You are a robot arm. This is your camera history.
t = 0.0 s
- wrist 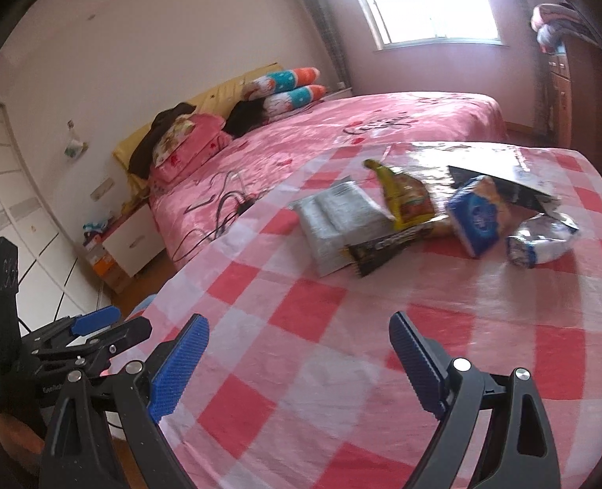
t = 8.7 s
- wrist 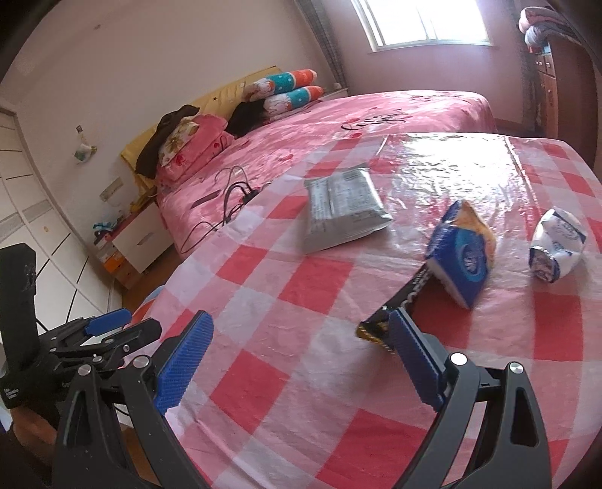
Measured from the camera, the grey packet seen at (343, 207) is twenty-five centimetres away.
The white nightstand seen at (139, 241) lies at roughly one hundred fifty-five centimetres from the camera.
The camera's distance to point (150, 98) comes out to one hundred forty-six centimetres.
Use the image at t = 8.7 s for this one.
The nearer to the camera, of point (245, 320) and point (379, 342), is point (379, 342).
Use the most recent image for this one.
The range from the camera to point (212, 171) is one hundred twenty-seven centimetres.
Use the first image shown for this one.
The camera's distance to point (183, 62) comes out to one hundred sixty-two centimetres.
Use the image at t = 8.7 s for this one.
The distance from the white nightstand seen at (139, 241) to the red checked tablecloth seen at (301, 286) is one hundred ninety centimetres.
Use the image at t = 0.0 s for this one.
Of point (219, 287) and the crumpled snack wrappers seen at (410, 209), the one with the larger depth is point (219, 287).
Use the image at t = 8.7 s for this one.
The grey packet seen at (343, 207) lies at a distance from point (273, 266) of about ten centimetres.
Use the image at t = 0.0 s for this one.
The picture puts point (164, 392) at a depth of six centimetres.
